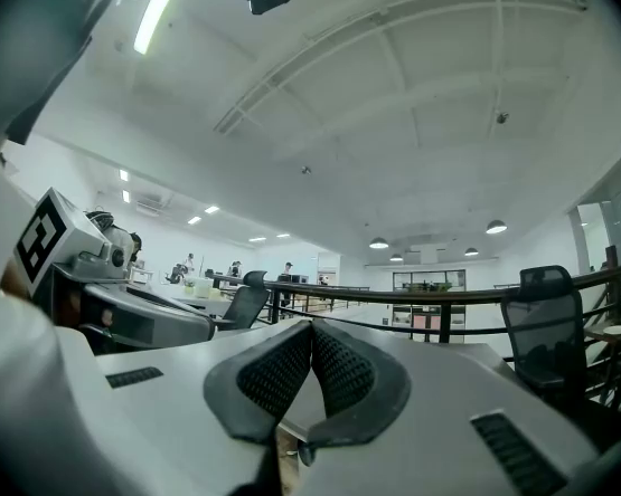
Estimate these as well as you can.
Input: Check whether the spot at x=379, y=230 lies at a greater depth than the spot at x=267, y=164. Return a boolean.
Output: true
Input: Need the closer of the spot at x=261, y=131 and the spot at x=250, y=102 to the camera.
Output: the spot at x=250, y=102
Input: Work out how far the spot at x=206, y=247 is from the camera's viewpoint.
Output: 6.43 m
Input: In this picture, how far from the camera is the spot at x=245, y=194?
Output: 3.12 m
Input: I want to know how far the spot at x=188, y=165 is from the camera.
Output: 2.28 m
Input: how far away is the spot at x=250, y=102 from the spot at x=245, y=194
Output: 1.68 m
